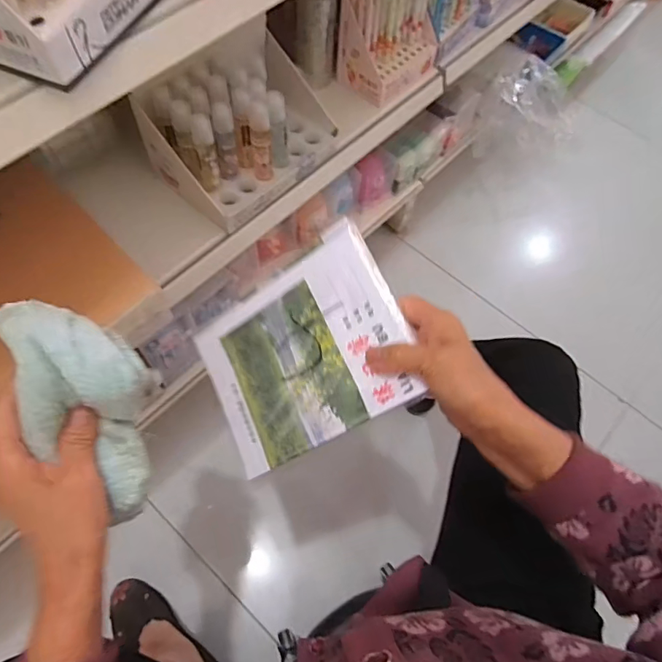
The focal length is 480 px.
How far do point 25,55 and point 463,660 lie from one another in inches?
19.37

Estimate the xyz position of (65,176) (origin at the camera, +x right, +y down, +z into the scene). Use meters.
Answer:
(-0.347, -0.201, 0.630)

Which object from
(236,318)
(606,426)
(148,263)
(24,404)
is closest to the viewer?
(24,404)

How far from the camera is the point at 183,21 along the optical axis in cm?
39.9

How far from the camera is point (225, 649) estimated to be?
716mm

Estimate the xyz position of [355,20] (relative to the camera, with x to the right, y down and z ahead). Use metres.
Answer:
(0.034, -0.447, 0.716)

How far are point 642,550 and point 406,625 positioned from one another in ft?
0.557

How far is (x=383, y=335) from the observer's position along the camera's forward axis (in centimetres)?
38.4

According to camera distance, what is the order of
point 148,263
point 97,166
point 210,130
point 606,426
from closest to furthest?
point 210,130
point 97,166
point 148,263
point 606,426

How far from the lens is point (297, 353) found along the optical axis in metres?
0.418

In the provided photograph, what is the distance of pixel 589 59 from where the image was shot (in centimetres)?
128.0

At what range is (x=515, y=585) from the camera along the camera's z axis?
0.522m

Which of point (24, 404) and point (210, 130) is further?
point (210, 130)

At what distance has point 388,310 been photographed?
386 mm

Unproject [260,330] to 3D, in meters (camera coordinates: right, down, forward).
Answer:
(-0.064, 0.001, 0.435)

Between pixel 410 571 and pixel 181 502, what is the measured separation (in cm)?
45.1

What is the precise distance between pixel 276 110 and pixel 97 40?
0.277 m

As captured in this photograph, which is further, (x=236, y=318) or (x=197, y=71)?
(x=197, y=71)

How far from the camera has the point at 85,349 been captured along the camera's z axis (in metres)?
0.309

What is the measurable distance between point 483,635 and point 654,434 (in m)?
0.794

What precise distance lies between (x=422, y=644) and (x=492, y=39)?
3.211 feet

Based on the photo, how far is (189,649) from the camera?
0.673m

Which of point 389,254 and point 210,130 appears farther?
point 389,254
